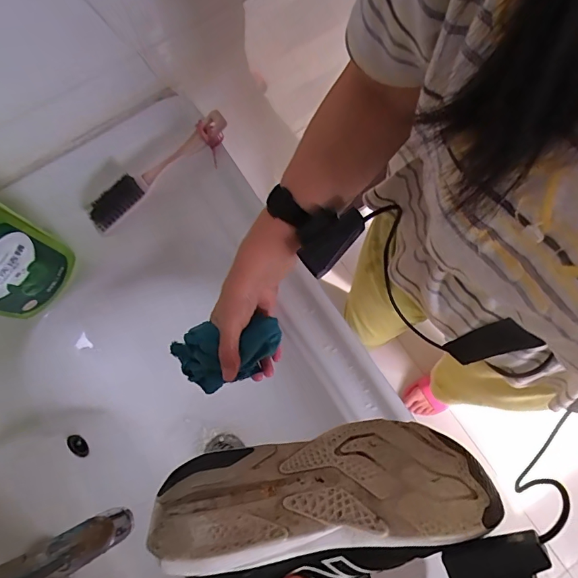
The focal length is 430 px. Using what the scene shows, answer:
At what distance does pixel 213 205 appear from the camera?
22.98 inches

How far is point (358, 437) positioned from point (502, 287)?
174mm

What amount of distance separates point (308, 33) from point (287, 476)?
61.2 centimetres

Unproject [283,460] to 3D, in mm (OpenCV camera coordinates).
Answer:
(-4, 137, 338)

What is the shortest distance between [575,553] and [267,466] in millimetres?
1375

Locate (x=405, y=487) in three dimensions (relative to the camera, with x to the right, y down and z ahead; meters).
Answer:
(0.087, 0.149, 0.313)

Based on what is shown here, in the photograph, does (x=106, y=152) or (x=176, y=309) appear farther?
(x=176, y=309)

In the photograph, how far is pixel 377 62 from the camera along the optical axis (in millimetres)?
319

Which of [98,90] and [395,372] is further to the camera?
[395,372]

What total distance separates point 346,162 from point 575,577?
4.699 feet

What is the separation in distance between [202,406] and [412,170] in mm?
445

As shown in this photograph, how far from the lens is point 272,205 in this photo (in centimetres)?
43.3

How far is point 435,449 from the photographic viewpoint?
34.5 cm

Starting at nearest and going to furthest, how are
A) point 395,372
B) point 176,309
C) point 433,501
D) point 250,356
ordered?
point 433,501
point 250,356
point 176,309
point 395,372

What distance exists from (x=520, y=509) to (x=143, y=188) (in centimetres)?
136.0

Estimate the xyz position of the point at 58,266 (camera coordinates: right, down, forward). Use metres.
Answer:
(-0.270, -0.025, 0.520)

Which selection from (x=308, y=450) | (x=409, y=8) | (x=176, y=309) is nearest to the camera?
(x=409, y=8)

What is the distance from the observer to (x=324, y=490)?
0.311 meters

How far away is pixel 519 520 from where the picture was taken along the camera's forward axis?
121.8 cm

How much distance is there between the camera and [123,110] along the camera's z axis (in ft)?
1.860

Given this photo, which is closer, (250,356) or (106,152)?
(250,356)

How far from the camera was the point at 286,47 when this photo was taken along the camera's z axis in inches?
25.33

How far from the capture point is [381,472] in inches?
12.71
